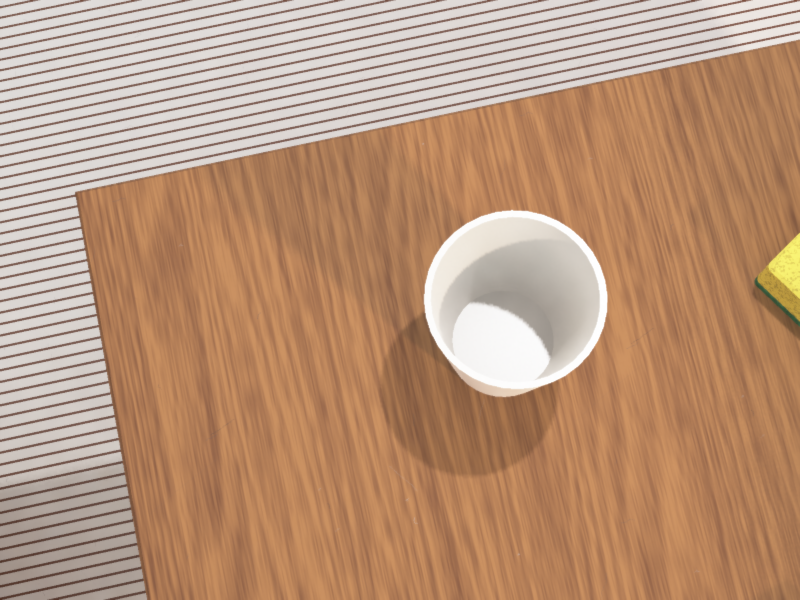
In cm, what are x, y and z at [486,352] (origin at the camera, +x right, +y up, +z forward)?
(4.7, -2.8, 81.1)

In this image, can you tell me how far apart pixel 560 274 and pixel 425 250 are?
9.6cm

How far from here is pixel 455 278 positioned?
0.763 metres

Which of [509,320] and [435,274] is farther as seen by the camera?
[509,320]

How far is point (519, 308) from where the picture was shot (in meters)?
0.816

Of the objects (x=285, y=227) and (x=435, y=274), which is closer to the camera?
(x=435, y=274)

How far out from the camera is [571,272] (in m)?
0.747

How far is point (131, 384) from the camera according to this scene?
81.3cm

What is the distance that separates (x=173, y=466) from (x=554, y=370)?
0.699 feet

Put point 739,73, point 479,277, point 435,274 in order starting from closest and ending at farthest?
point 435,274 → point 479,277 → point 739,73

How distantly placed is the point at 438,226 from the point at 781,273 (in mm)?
187

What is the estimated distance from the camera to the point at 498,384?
2.309 feet

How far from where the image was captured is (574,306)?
762mm

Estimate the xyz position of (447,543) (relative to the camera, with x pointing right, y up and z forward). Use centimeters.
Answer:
(2.5, -12.9, 79.3)

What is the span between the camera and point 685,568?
0.789m

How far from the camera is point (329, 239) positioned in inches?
32.68

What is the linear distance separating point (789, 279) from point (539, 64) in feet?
3.025

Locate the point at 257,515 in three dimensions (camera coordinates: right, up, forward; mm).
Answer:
(-76, -115, 797)

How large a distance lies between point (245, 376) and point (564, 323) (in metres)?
0.175

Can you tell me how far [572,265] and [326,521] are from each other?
0.192 m

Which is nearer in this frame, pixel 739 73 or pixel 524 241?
pixel 524 241

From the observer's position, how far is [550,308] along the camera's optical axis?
0.803 m

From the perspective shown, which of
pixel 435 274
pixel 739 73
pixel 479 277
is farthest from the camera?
pixel 739 73
